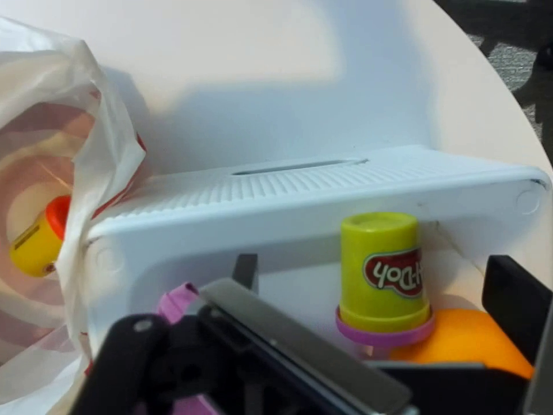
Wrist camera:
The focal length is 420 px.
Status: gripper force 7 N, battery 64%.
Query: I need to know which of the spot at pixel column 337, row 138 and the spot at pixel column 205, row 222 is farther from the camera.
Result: the spot at pixel column 337, row 138
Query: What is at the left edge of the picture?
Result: It is a translucent white plastic bag with a yellow, red-topped item inside.
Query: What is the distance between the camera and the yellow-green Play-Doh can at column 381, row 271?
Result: 8.1 inches
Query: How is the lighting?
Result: The light is bright and casts clear shadows on the tabletop.
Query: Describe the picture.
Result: A gripper reaches toward a white plastic container on its side, with an upside-down Play-Doh can and an orange object by it and a plastic bag to the left, all on a pale round-edged table.
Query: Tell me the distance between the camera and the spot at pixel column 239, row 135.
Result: 14.8 inches
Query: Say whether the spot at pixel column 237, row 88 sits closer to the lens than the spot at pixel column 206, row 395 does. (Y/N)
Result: N
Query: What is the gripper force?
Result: The gripper force is 7 N.
